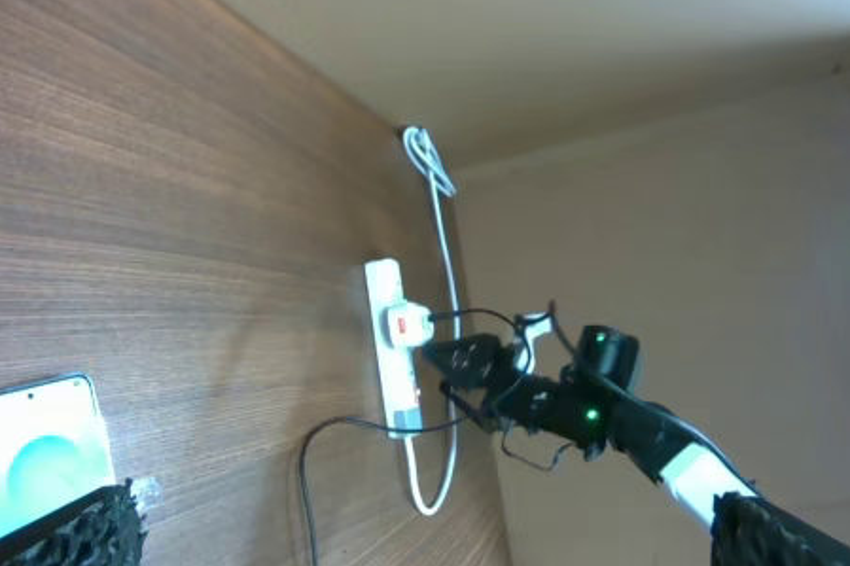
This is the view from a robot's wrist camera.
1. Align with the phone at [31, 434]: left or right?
Left.
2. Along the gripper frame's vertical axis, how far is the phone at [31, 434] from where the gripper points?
Down 113 mm.
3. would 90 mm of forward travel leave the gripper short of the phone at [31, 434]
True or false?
True.
